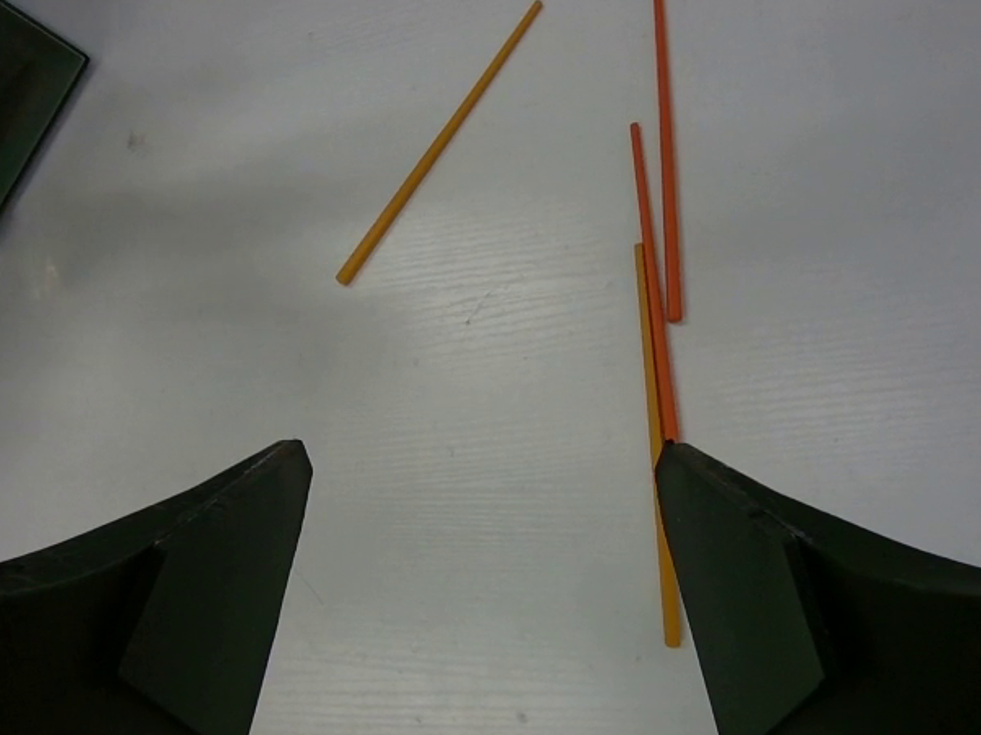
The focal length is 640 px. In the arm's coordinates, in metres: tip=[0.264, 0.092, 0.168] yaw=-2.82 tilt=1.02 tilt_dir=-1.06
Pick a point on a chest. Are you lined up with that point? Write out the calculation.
Chest: pixel (12, 108)
Spot straight below the gripper: (588, 454)
Offset right in the image ≈ -0.363 m
Offset up in the image ≈ 0.224 m
Image right, in the arm's axes = (cos(yaw), sin(yaw)) = (cos(-2.82), sin(-2.82)) = (-0.949, -0.316)
Image up, in the arm's axes = (-sin(yaw), cos(yaw)) = (0.316, -0.949)
Move = offset right × image right + offset up × image up = -0.363 × (-0.949, -0.316) + 0.224 × (0.316, -0.949) = (0.415, -0.098) m
Goal = tip + move = (0.264, 0.092) + (0.415, -0.098) = (0.679, -0.006) m
Length of the move = √(0.415² + (-0.098)²) = 0.426 m
Lined up (within 0.02 m)? 0.426 ≥ 0.02, so no
